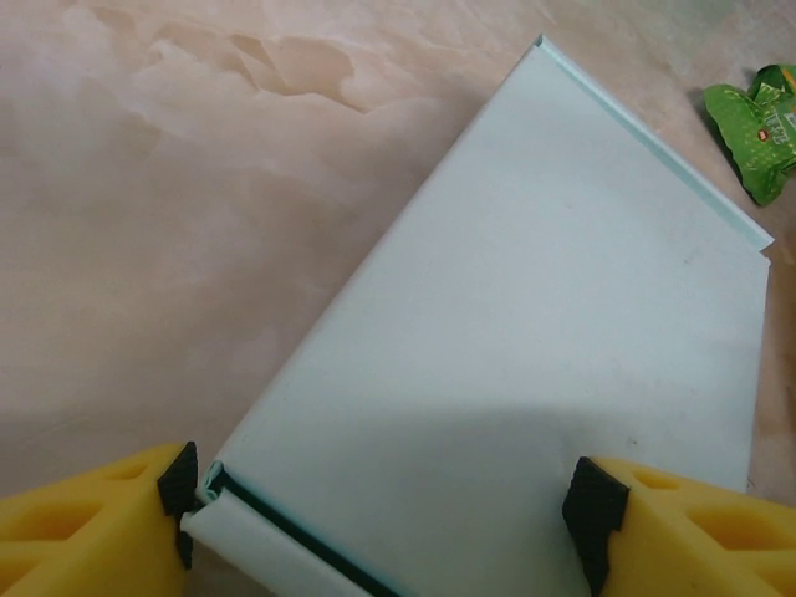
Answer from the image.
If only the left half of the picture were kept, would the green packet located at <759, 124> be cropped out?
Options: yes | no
yes
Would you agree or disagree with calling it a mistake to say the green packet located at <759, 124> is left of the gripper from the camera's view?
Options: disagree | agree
agree
